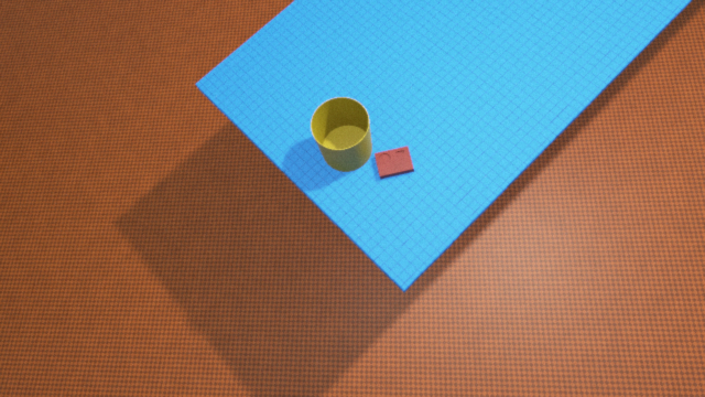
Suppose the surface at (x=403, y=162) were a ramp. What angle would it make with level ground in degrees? 0
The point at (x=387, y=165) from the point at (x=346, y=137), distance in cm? 12.1
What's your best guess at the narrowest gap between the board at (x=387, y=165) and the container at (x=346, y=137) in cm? 0.9
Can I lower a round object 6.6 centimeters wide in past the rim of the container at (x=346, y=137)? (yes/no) Yes.
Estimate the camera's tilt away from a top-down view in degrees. 21
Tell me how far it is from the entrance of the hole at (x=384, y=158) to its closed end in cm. 0.3
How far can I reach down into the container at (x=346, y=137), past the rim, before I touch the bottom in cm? 11.7
